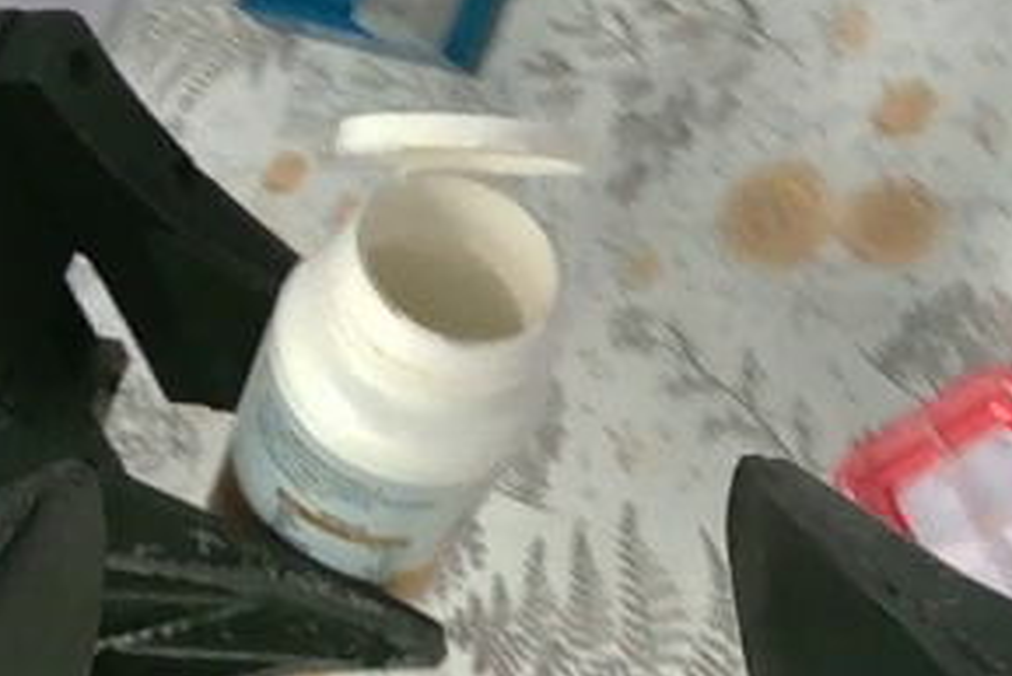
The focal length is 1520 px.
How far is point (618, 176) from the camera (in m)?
0.560
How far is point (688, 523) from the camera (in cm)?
50.6
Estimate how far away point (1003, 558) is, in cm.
43.5
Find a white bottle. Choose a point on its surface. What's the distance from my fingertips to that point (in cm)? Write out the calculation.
Where the fingertips would meet: pixel (412, 494), depth ≈ 14.9 cm
White bottle: pixel (400, 387), depth ≈ 24.1 cm
Ahead = object depth − fingertip depth = 24.1 − 14.9 = 9.2 cm
Right of the fingertips ≈ -0.2 cm
Down from the fingertips ≈ -0.6 cm
Distance = √(ahead² + right² + down²) = √(9.2² + (-0.2)² + (-0.6)²) = 9.2 cm
